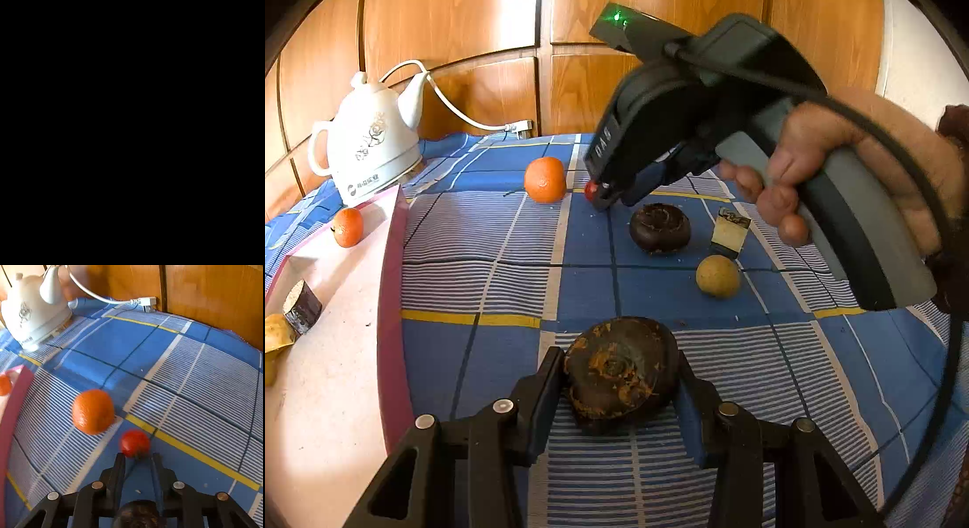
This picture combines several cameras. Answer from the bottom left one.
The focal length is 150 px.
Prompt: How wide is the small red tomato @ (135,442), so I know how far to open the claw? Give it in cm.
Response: 2.5 cm

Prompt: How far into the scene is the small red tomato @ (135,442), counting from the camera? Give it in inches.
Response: 4.5 in

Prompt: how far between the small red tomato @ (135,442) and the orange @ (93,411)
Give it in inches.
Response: 1.6 in

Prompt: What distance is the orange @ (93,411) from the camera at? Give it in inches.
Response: 4.5 in

